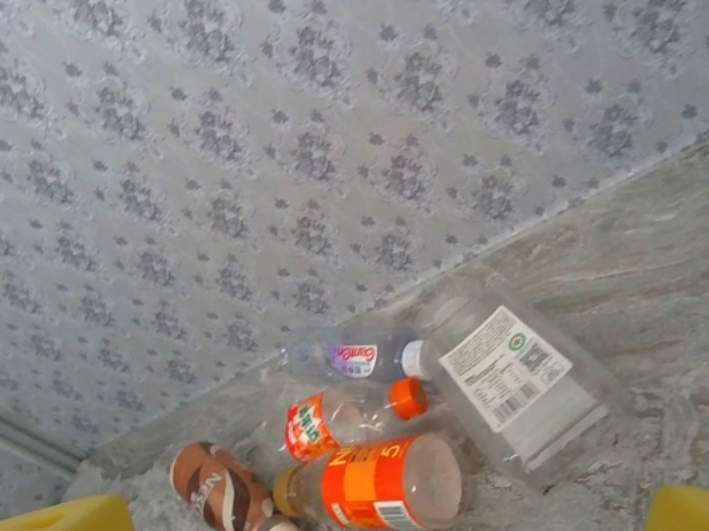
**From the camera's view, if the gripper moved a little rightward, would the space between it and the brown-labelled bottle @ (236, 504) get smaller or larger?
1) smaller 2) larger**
2)

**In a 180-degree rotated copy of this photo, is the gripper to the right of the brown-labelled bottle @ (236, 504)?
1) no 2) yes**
1)

